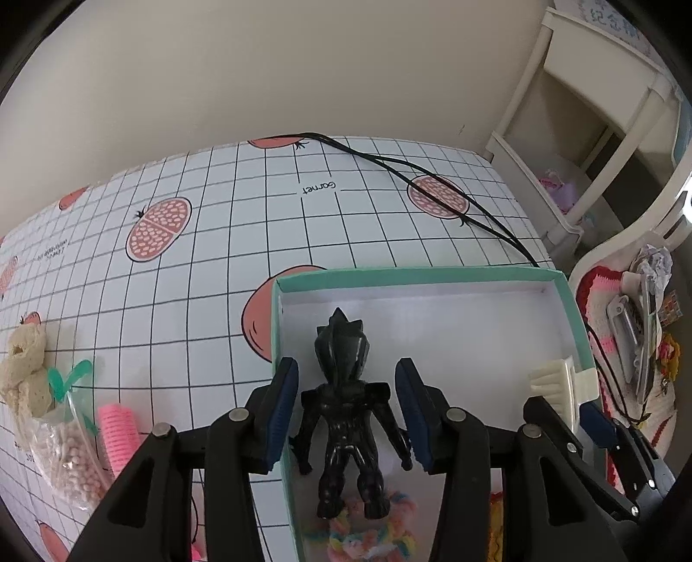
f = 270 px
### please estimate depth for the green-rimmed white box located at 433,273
Roughly 154 millimeters

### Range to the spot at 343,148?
Roughly 237 millimeters

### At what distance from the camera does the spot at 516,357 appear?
Roughly 158 millimeters

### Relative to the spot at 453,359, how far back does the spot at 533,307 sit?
Roughly 25 millimeters

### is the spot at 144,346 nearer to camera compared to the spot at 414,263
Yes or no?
Yes

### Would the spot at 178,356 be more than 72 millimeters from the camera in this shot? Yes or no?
Yes

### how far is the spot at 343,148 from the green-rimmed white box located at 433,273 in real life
Roughly 168 millimeters

